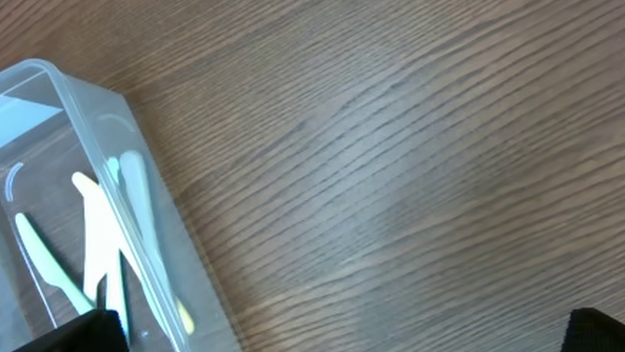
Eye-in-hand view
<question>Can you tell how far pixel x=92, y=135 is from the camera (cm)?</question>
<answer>Pixel x=92, y=135 sits about 33.5 cm away.</answer>
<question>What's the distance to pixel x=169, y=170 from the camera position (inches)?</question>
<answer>16.6 in, roughly.</answer>
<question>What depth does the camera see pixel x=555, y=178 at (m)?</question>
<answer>Its depth is about 0.347 m.</answer>
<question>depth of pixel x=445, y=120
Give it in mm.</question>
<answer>Pixel x=445, y=120 sits about 365 mm away.</answer>
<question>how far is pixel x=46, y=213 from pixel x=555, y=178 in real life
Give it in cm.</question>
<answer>About 45.1 cm, straight-line.</answer>
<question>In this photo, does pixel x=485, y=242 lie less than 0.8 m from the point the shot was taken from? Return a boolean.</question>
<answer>true</answer>
